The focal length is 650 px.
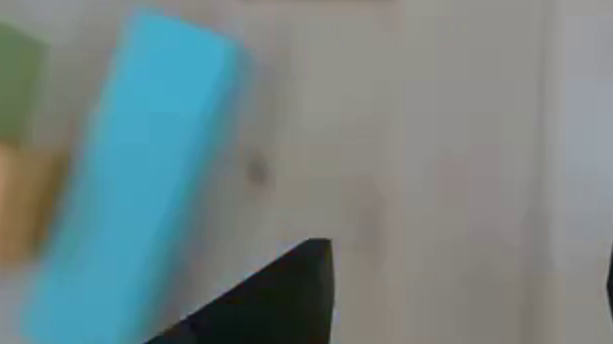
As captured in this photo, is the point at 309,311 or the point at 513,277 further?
the point at 513,277

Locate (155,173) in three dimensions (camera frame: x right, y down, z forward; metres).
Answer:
(-0.037, 0.000, 0.173)

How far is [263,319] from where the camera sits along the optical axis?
7.8 cm

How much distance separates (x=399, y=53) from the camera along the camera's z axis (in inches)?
6.93

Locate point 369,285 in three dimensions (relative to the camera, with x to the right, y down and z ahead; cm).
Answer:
(1.7, 3.0, 17.4)

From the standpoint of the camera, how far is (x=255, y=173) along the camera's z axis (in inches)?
7.20

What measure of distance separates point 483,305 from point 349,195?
4.6 cm

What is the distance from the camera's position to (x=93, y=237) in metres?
0.176

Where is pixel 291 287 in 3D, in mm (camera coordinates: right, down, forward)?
(-2, 15, 87)

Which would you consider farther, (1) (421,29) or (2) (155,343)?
(1) (421,29)

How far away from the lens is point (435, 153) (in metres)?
0.172

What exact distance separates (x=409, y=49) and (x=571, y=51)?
44 mm

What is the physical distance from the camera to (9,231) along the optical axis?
0.172 metres

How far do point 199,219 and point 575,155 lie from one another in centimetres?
10.3

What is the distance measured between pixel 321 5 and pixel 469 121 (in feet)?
0.171

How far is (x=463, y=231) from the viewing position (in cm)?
17.0

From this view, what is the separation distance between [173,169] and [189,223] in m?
0.018

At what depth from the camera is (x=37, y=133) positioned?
198 mm

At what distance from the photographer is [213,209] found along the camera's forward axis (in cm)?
18.5

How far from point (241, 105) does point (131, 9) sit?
4.3 centimetres

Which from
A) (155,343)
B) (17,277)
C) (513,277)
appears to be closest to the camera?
(155,343)

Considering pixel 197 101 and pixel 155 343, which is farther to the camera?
pixel 197 101

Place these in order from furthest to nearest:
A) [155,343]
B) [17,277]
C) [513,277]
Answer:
[17,277] → [513,277] → [155,343]
